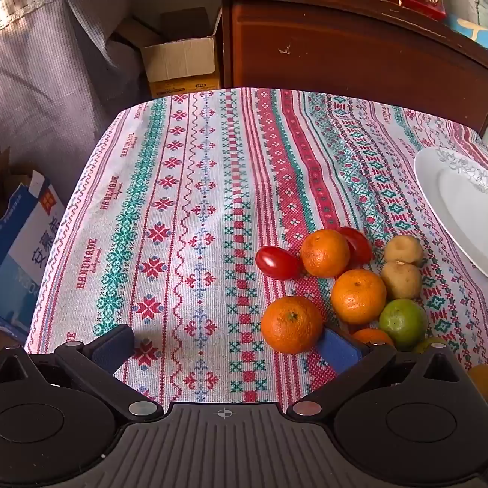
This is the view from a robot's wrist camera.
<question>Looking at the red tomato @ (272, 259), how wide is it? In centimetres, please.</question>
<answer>2 centimetres</answer>
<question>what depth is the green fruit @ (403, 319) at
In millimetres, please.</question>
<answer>128 millimetres</answer>
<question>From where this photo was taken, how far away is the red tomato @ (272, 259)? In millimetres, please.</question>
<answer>168 millimetres</answer>
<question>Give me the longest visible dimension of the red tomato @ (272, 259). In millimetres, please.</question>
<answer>31 millimetres</answer>
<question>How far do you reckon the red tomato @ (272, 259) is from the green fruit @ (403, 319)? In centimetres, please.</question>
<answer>9 centimetres</answer>
